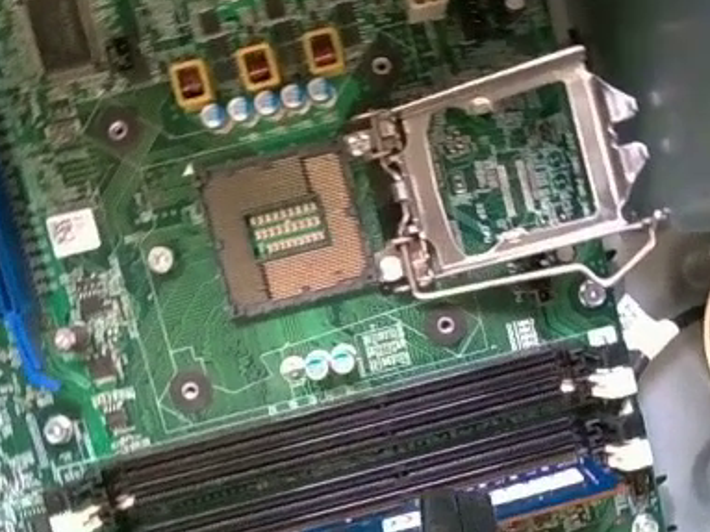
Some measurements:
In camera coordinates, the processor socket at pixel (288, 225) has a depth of eight inches.
